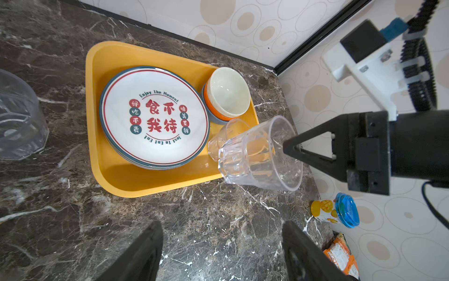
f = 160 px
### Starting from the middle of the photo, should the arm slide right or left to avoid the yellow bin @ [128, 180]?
right

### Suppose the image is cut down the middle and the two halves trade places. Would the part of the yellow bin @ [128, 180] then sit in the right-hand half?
yes

